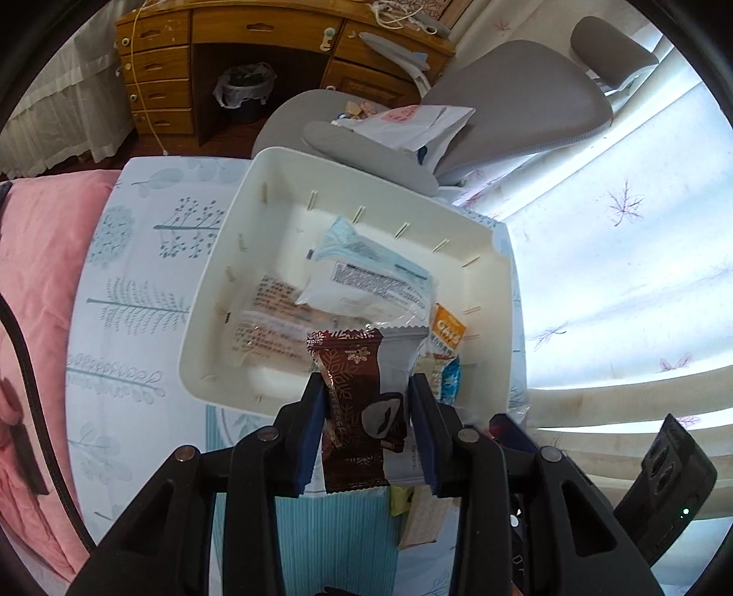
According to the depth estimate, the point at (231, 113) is 38.4 inches from the camera.
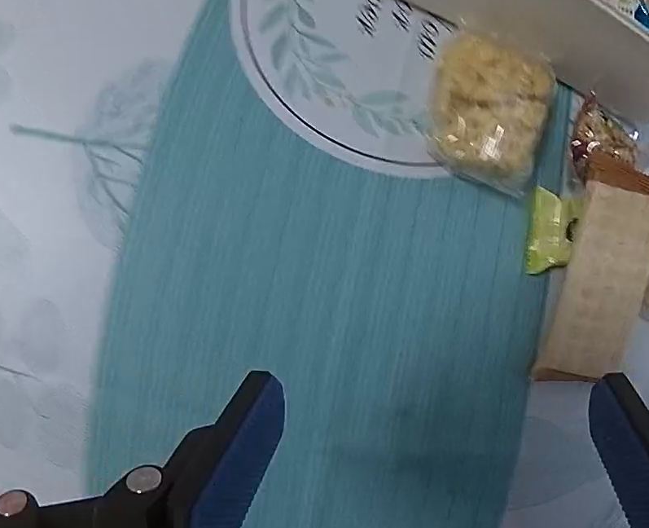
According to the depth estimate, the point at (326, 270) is 9.9 inches from the camera.
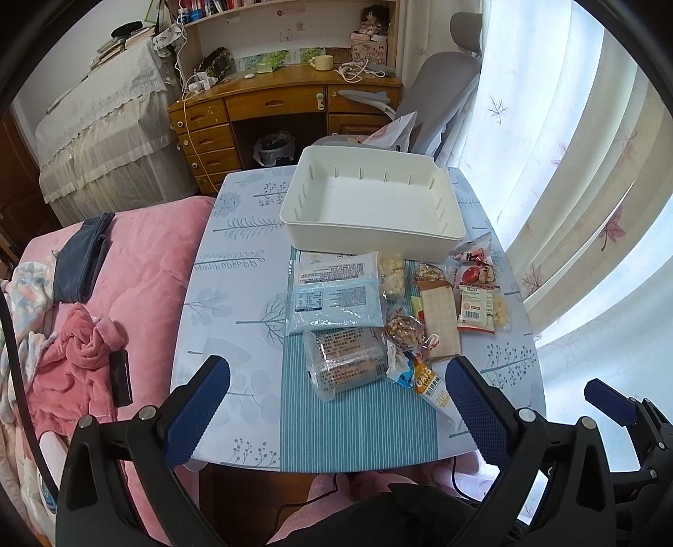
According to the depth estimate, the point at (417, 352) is 13.6 inches from the camera.
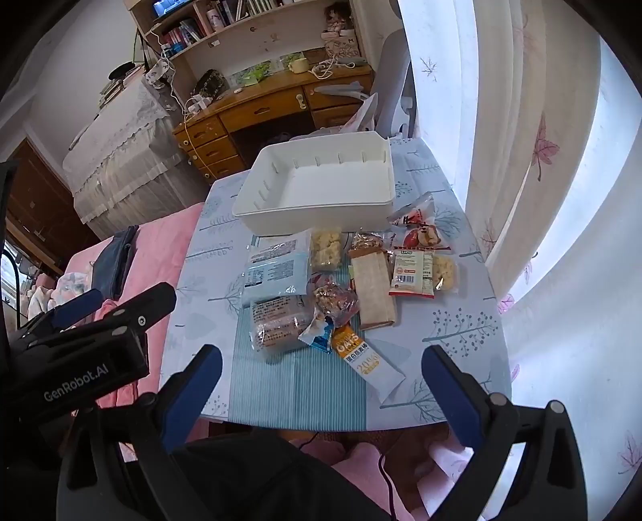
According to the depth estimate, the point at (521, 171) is 7.9 inches from the camera.
